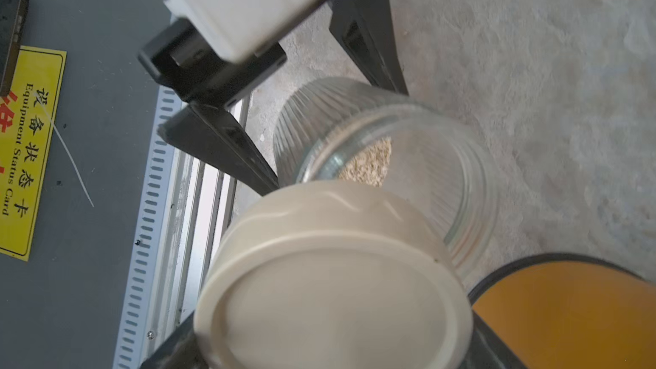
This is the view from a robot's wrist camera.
For the tool tip to get to the round cream lid, move it 0.0 cm left, 1.2 cm up and 0.7 cm back.
